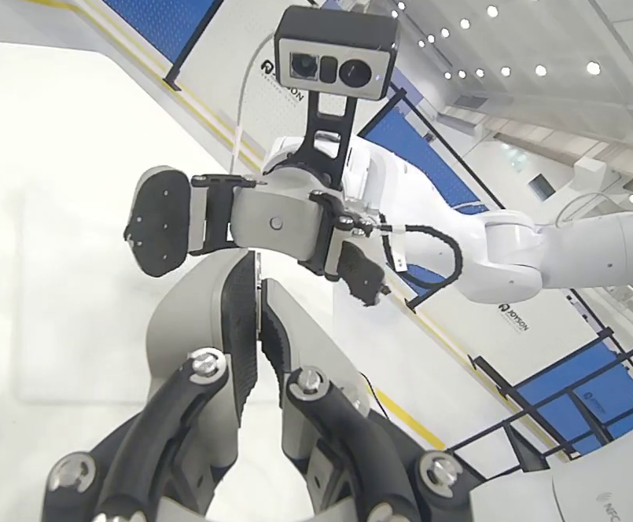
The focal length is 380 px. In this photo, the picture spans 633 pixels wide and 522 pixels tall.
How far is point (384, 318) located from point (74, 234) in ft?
10.485

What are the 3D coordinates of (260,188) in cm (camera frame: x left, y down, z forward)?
(3.6, -4.7, 24.7)

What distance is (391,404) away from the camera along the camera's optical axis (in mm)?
2404

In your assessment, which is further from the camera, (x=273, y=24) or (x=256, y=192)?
(x=273, y=24)

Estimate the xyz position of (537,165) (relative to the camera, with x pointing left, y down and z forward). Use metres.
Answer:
(-3.545, -1.529, 6.503)

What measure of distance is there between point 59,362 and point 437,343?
4.172m

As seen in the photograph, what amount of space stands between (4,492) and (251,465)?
18.8 cm

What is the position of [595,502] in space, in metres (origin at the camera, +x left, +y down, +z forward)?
(-0.255, 0.219, 0.338)

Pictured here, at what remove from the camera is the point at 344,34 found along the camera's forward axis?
20.9cm

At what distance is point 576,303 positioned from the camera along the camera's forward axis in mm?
4003

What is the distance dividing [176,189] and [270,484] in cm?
25.9

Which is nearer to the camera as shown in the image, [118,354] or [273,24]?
[118,354]

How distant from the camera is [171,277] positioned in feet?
1.243

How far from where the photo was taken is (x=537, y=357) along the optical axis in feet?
14.121

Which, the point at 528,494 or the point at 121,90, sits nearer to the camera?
the point at 528,494

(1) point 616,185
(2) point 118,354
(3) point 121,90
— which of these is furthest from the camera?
(1) point 616,185

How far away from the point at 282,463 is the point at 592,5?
20.732 feet

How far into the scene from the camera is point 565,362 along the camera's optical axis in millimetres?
4088

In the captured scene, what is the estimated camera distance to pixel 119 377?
0.262 m

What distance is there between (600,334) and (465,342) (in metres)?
1.245

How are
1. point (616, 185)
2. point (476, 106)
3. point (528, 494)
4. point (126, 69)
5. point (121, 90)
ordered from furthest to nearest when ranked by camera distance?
point (476, 106), point (616, 185), point (126, 69), point (121, 90), point (528, 494)

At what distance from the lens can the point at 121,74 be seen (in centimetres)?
63.2

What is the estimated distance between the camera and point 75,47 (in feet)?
7.141
